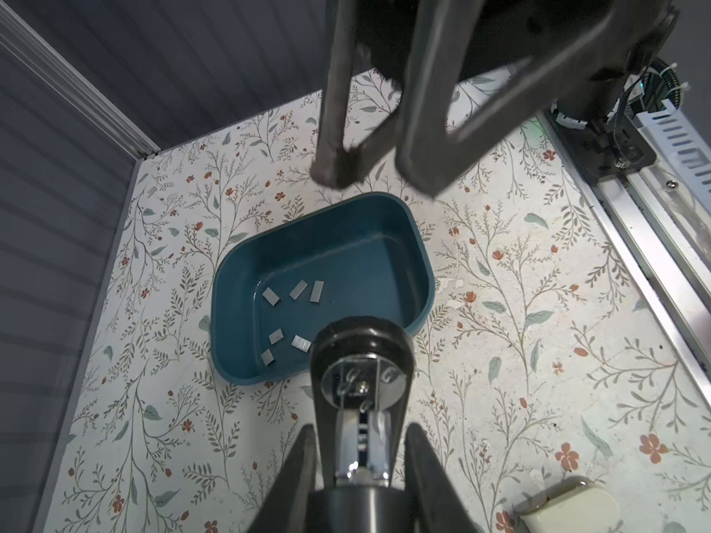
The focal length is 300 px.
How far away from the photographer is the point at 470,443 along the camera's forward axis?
281 mm

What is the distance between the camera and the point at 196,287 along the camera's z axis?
1.510 ft

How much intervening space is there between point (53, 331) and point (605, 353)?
71.9cm

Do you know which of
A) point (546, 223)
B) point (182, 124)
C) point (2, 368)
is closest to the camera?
point (546, 223)

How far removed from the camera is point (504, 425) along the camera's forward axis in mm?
279

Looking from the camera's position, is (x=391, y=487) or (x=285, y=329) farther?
(x=285, y=329)

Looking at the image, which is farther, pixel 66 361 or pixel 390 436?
pixel 66 361

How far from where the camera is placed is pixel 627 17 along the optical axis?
3.13 inches

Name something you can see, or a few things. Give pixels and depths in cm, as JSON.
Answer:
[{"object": "black stapler", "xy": [361, 353], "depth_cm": 9.8}, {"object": "tray", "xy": [347, 222], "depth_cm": 38.7}]

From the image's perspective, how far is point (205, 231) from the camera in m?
0.505

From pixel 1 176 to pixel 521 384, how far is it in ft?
2.402

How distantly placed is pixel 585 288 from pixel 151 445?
0.522m

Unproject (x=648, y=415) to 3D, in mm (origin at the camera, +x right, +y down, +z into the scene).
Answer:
(247, 117, 252)

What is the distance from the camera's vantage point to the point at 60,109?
559 mm

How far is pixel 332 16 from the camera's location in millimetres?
121

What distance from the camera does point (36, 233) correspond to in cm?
47.8

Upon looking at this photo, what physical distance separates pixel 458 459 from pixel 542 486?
0.222ft

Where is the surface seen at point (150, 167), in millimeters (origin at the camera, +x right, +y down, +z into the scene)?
(-420, -190, 630)
